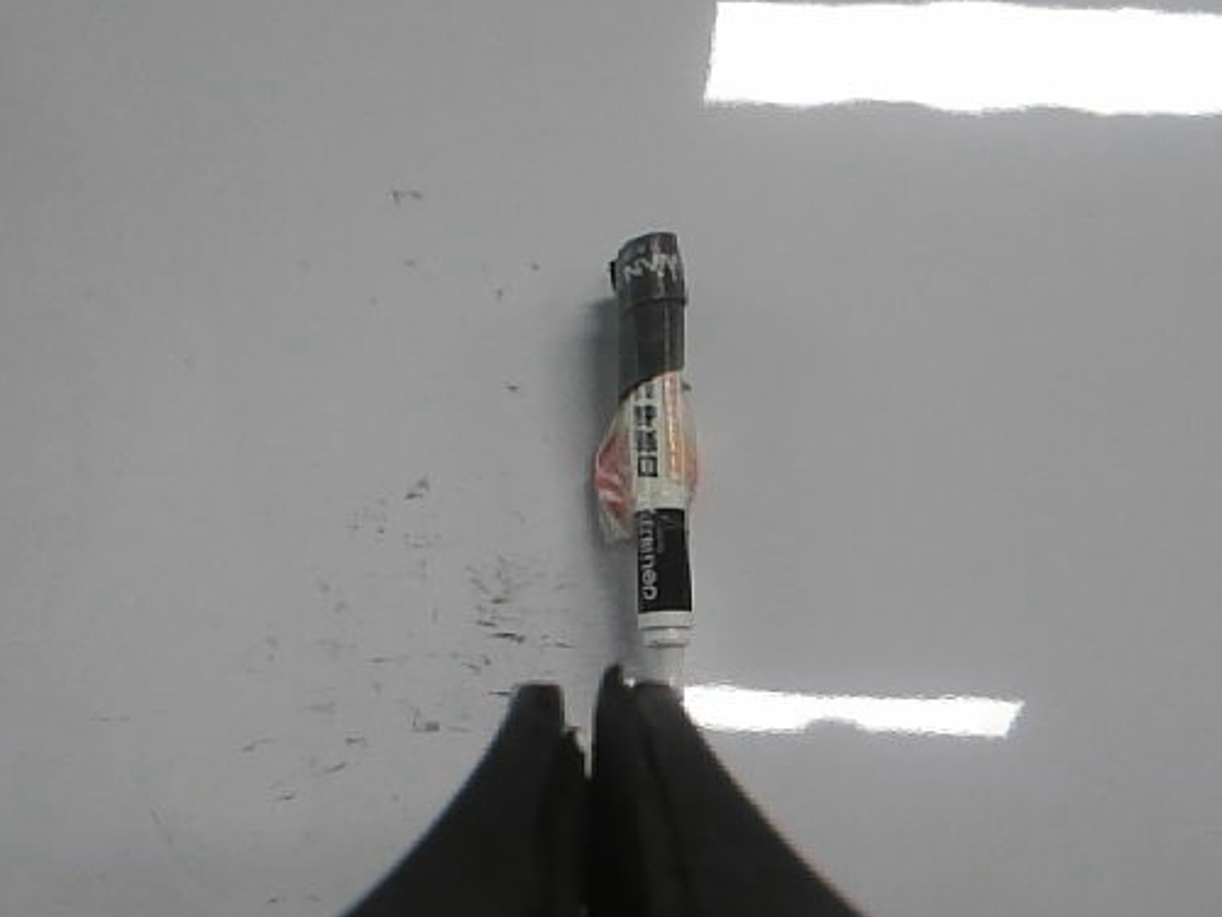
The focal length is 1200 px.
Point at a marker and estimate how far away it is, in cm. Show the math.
Position in the image: (651, 441)
Opposite edges: (600, 459), (695, 459)
Apparent span = 695 - 600 = 95 px
True span ≈ 2.8 cm
Depth = focal length * true span / apparent span = 1200 * 2.8 / 95 = 35.4 cm
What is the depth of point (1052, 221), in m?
0.372
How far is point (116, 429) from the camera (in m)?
0.346
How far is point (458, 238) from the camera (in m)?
0.363
